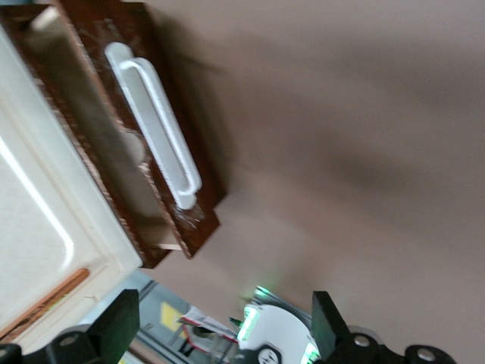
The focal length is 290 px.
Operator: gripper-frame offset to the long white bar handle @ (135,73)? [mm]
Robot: 105 millimeters to the left, 146 millimeters up and 180 millimeters forward
